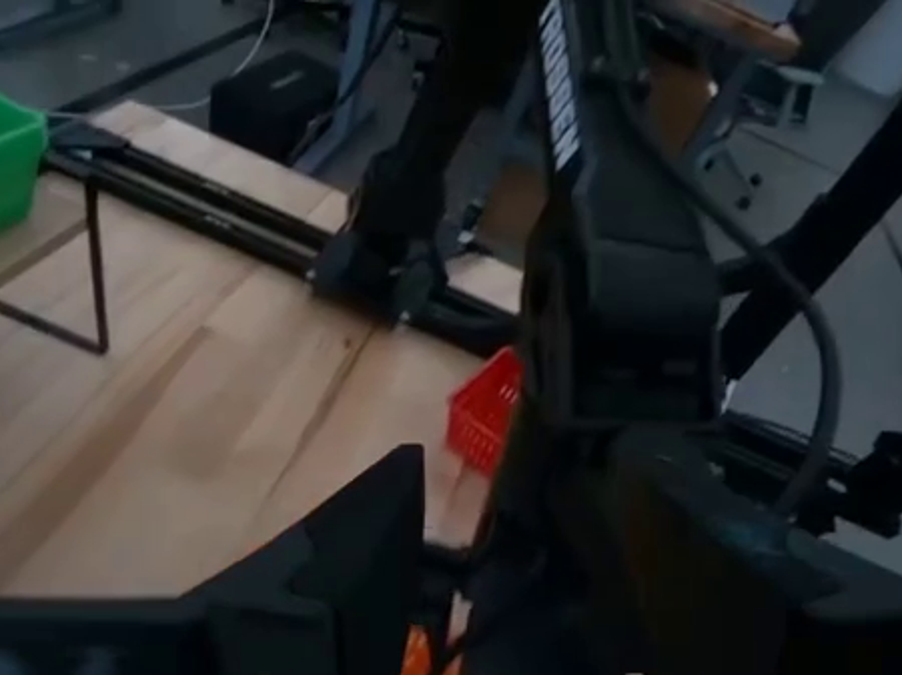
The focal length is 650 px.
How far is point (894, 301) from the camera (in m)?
3.464
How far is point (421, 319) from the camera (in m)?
0.700
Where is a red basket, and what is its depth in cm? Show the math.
Position in the image: (480, 409)
Edge pixels: (466, 461), (494, 356)
Apparent size = √((494 - 466)² + (461 - 356)²) = 109 px
Real size ≈ 10.4 cm
Distance from the camera = focal length × real size / apparent size = 650 × 10.4 / 109 = 62.0 cm
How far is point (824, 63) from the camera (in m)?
3.411
